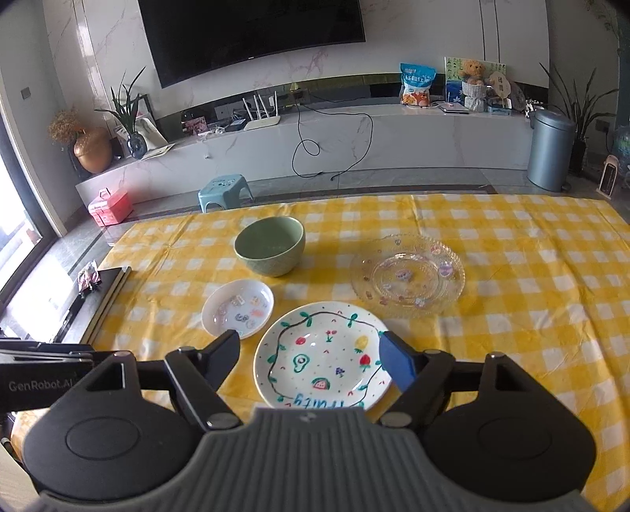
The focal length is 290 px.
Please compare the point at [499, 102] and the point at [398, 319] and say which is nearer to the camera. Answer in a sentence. The point at [398, 319] is closer to the camera.
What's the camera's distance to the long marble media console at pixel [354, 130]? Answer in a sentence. It's about 1342 mm away.
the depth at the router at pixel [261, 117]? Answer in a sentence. The camera is 1500 mm from the router at pixel [261, 117].
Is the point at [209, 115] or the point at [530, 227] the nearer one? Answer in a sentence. Pretty sure it's the point at [530, 227].
